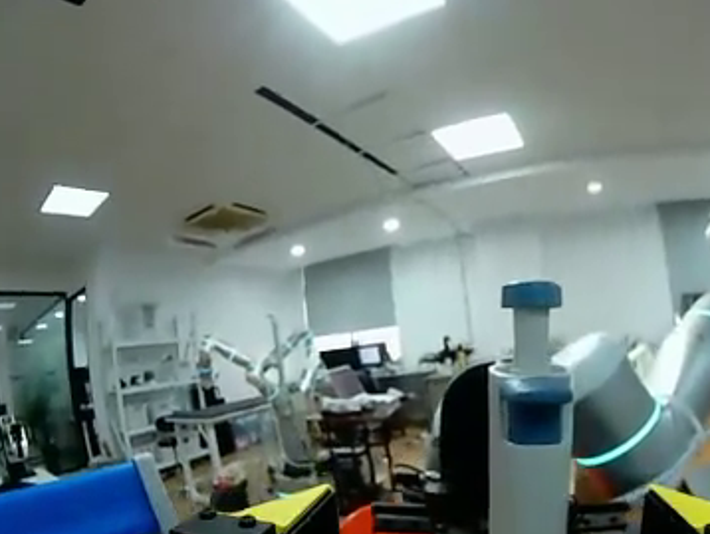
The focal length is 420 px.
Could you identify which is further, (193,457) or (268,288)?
(268,288)

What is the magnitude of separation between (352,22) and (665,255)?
4605mm

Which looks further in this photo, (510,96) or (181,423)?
(181,423)

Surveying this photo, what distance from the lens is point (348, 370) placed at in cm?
286.5

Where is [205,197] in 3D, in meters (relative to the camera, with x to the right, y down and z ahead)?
(-1.428, -0.671, 3.749)

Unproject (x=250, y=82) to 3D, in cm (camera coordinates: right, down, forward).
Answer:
(-66.7, -106.5, 224.9)

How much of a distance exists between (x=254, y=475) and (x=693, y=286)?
5.317m

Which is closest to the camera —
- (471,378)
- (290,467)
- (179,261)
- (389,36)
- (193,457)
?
(471,378)

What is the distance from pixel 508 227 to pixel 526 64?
3.265 meters

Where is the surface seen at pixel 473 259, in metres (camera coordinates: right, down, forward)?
(1.541, -0.115, 5.399)

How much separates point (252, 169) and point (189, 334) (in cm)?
254.7

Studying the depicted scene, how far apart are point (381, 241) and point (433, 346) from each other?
1.598 m

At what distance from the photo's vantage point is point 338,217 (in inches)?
178.51

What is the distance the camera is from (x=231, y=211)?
4.203m

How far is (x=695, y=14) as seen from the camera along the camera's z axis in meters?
1.397

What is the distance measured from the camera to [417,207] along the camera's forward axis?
449.6 centimetres

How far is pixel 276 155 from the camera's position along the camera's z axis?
10.536ft

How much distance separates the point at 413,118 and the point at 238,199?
1.896 m

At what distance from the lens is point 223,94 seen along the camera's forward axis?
91.18 inches

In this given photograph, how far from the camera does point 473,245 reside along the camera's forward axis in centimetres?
544.8

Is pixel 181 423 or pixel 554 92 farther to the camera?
pixel 181 423

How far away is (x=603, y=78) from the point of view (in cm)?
220.2

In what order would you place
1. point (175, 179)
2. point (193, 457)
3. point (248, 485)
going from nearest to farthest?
point (248, 485) → point (175, 179) → point (193, 457)
